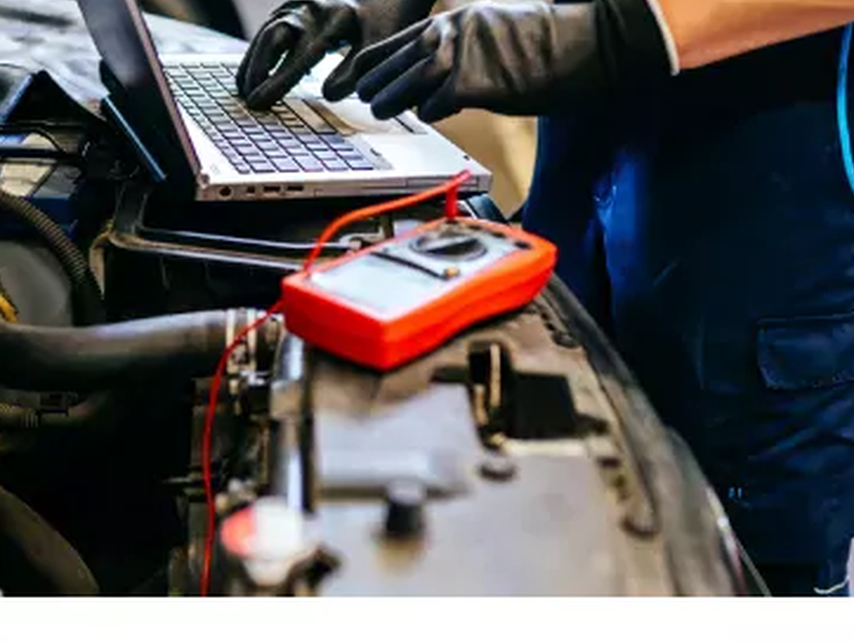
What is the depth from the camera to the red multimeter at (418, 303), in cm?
82.4
